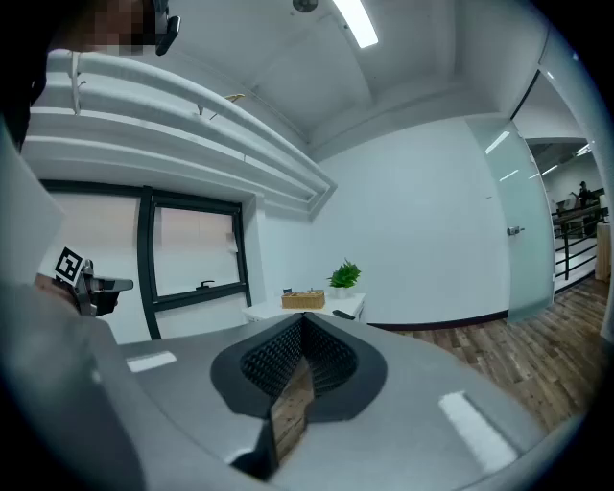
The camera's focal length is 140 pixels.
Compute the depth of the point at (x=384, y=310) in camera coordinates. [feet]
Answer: 5.2
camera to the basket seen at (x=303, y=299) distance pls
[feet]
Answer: 3.2
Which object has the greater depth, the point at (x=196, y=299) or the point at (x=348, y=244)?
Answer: point at (x=348, y=244)
